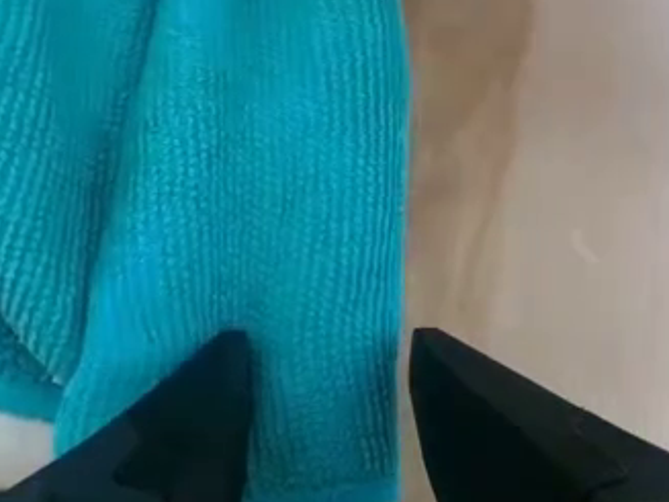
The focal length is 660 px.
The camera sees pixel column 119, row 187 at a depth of 0.11 m.
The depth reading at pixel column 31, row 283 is 0.10 m.
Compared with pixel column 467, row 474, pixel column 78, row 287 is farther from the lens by 0.02 m.
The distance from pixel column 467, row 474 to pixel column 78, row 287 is 0.07 m.
